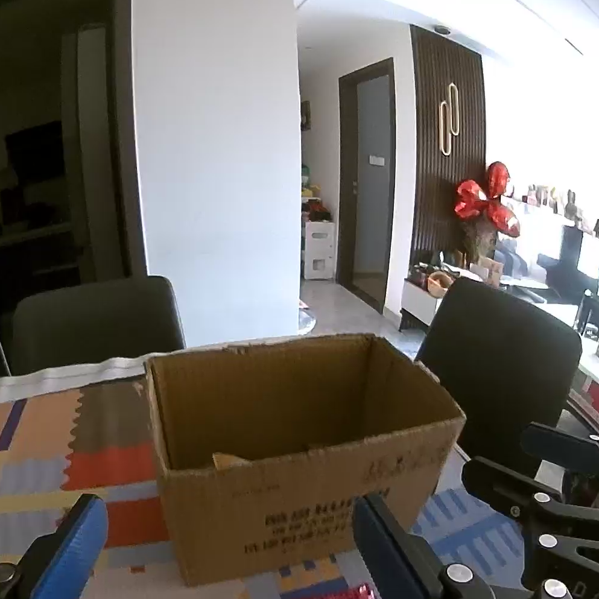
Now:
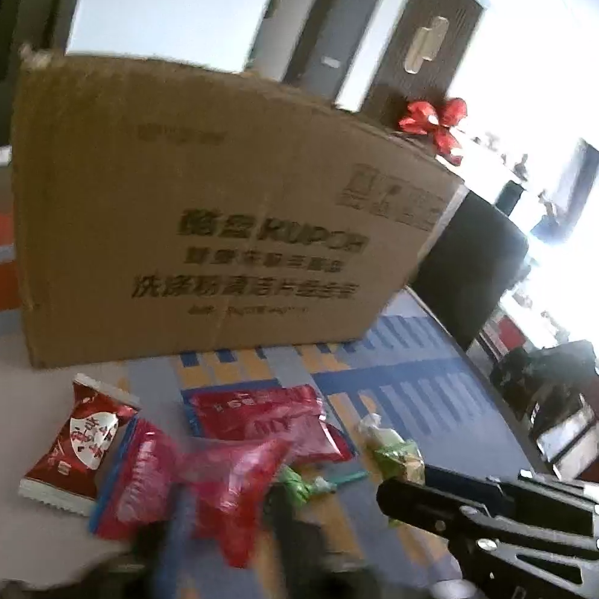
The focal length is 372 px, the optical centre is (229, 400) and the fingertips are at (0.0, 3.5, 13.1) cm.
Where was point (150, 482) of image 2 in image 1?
out of view
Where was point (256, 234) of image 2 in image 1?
[312, 513]
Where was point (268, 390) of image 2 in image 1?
[334, 594]
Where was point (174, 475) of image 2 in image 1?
out of view
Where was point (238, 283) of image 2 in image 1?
[307, 535]
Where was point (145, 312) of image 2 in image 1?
[253, 557]
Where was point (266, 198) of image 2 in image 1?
[313, 498]
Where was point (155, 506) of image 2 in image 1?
out of view
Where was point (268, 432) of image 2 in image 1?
out of view
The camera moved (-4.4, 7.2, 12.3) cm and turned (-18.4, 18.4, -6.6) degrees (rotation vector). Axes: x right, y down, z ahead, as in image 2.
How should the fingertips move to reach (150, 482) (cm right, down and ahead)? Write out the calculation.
Same point in image 1: out of view, so can't triangulate
Depth ≈ 13.9 cm
Right of the camera ≈ -3.1 cm
Down from the camera ≈ 3.2 cm
From the fingertips = (right, down, depth) − fingertips = (-3.1, 3.2, 13.9) − (0.0, 3.5, 13.1) = (-3.1, -0.3, 0.8) cm
Between the fingers? maybe
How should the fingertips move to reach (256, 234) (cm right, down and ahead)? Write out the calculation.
Same point in image 1: (312, 513)
Lens distortion: too large to triangulate
Depth ≈ 15.4 cm
Right of the camera ≈ 1.2 cm
Down from the camera ≈ -7.4 cm
From the fingertips = (right, down, depth) − fingertips = (1.2, -7.4, 15.4) − (0.0, 3.5, 13.1) = (1.2, -10.9, 2.3) cm
Between the fingers? no
